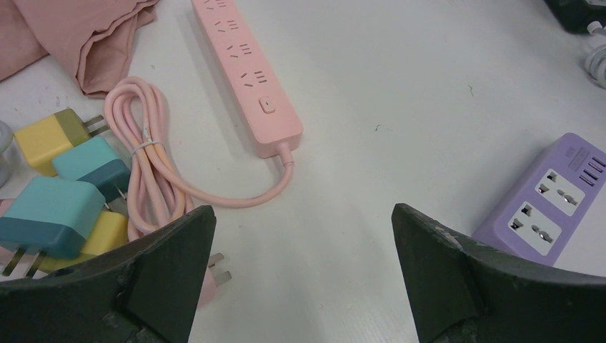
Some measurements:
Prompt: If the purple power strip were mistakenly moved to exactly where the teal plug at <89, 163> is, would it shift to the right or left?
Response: left

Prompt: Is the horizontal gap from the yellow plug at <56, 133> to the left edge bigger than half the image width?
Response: no

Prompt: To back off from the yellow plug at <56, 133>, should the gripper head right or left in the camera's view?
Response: right

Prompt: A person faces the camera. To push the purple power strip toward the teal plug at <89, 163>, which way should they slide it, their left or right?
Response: right

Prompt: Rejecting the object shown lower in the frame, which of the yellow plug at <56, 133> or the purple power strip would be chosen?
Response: the yellow plug

